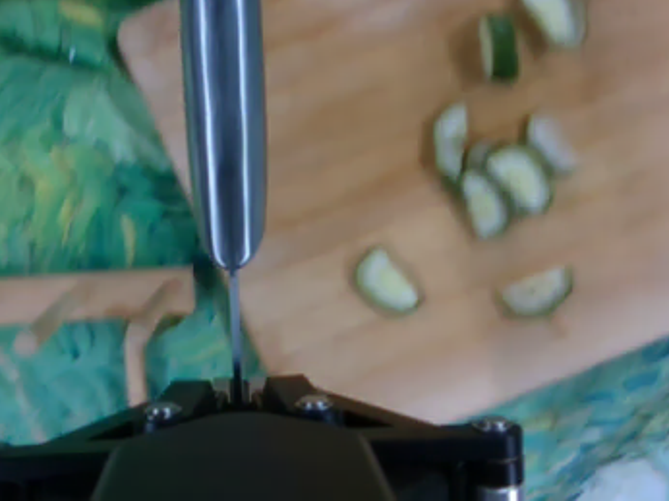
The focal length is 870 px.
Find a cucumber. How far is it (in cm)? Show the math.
Location: (513, 163)
Endpoints: (499, 148), (547, 209)
Apparent span = √((547 − 499)² + (209 − 148)²) = 78 px
Physical span ≈ 3.5 cm
Depth = focal length × physical span ÷ apparent span = 870 × 3.5 ÷ 78 = 39.0 cm
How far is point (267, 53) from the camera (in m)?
0.40
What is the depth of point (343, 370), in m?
0.41
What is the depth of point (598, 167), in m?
0.41
